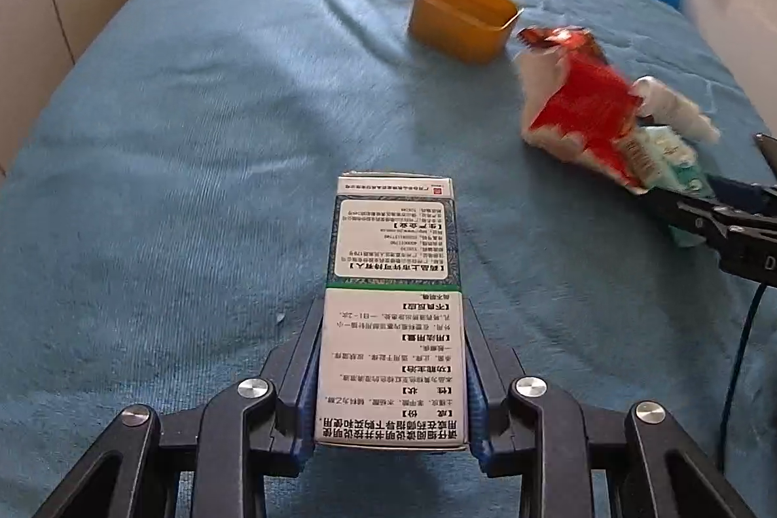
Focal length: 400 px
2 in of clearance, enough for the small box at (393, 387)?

Yes

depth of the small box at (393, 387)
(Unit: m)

0.083

